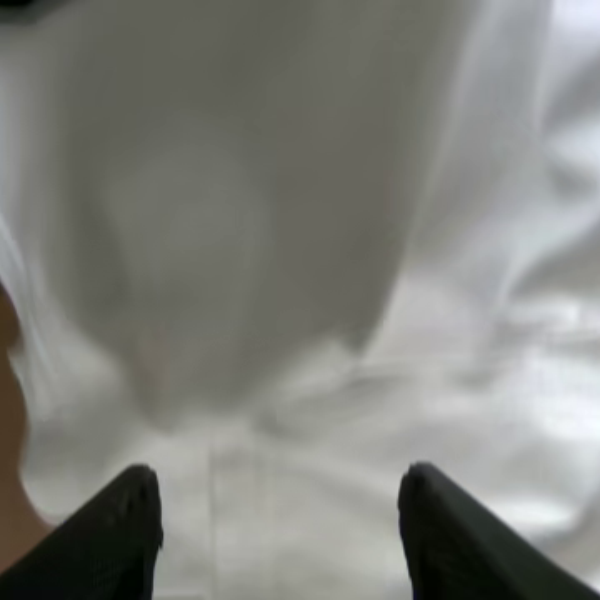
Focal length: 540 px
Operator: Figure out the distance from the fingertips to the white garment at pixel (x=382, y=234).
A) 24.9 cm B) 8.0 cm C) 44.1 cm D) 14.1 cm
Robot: B)
